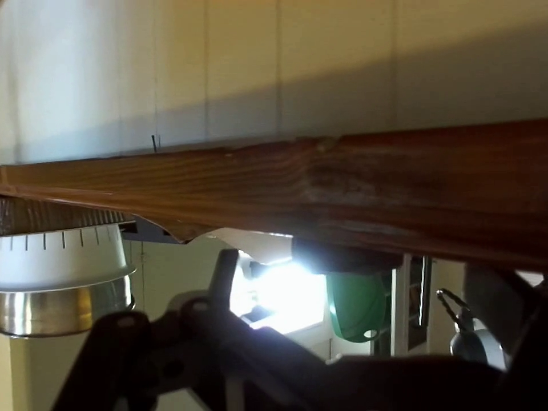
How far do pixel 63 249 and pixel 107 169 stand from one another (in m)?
0.49

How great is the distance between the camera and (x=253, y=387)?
92 millimetres

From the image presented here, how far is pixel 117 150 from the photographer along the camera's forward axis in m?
0.44

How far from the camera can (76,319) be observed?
2.311 ft

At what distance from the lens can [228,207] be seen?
190 millimetres

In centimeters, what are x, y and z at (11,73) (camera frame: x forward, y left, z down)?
(79.1, 49.3, -24.7)

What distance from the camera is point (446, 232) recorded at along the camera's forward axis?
4.60 inches

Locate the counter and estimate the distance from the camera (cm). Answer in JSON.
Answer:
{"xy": [263, 188], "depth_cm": 16.9}

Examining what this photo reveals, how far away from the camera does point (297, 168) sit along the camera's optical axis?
0.502 feet

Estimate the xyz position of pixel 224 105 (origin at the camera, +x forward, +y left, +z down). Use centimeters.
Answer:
(30.3, 3.6, -7.2)

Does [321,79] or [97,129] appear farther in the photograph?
[97,129]

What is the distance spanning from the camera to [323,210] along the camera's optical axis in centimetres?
14.8

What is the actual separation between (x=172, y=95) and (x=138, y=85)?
6.7 cm

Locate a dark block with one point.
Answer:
(346, 258)

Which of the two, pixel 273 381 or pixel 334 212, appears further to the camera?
pixel 334 212

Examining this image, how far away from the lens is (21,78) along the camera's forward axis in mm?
733

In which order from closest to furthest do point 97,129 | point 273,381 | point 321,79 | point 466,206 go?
point 273,381, point 466,206, point 321,79, point 97,129

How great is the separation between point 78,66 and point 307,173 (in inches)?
18.98

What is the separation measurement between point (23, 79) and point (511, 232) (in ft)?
2.70
